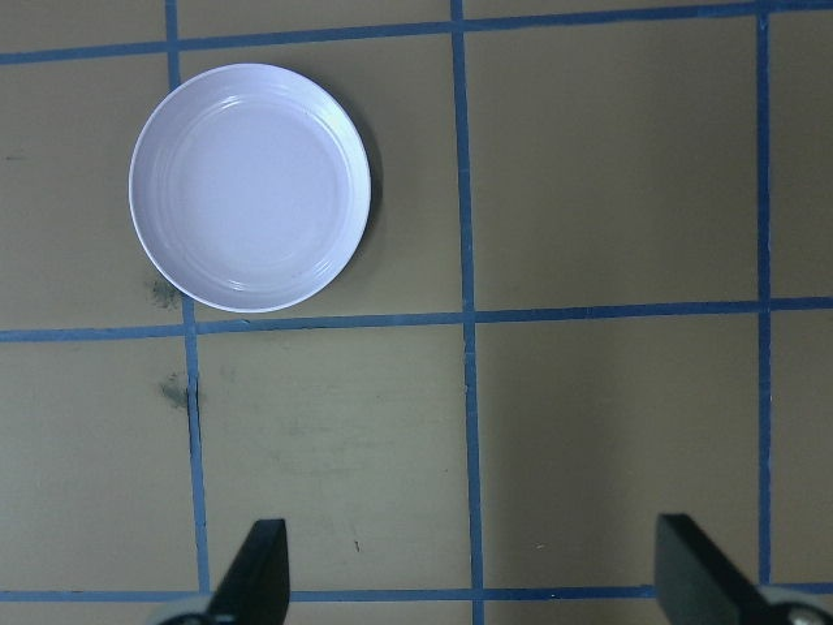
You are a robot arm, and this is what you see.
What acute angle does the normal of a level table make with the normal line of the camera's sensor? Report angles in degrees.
5

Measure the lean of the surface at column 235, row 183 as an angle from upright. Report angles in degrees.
88

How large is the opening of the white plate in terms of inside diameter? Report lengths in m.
0.186

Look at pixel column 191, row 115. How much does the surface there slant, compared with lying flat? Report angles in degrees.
38

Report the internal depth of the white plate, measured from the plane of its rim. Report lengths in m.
0.022

